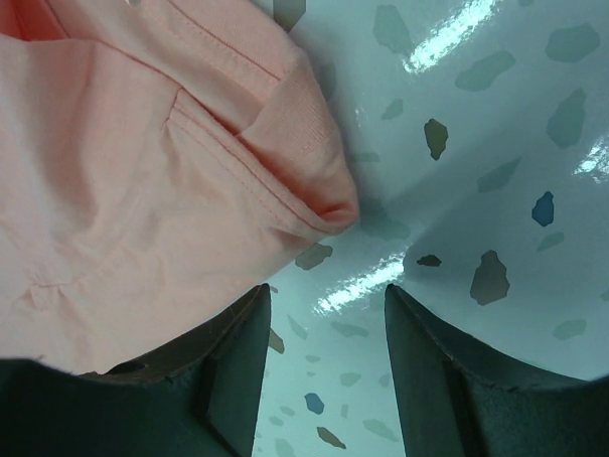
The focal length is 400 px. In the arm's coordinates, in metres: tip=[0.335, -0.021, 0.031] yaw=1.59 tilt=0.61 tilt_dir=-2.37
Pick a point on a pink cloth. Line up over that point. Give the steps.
Pink cloth: at (173, 165)
Spot straight below the gripper: (349, 270)
Gap right in the picture ≈ -0.076 m
Gap up in the picture ≈ 0.040 m
Picture right, in the arm's axes = (cos(yaw), sin(yaw)) = (cos(1.59), sin(1.59)) = (-0.019, 1.000)
Picture up, in the arm's axes = (-sin(yaw), cos(yaw)) = (-1.000, -0.019)
Move = gap right × picture right + gap up × picture up = -0.076 × (-0.019, 1.000) + 0.040 × (-1.000, -0.019) = (-0.039, -0.077) m
Goal = tip + move = (0.335, -0.021) + (-0.039, -0.077) = (0.296, -0.098) m
Distance to move = √((-0.039)² + (-0.077)²) = 0.086 m
Lined up to begin with (within 0.02 m)? 0.086 ≥ 0.02, so no
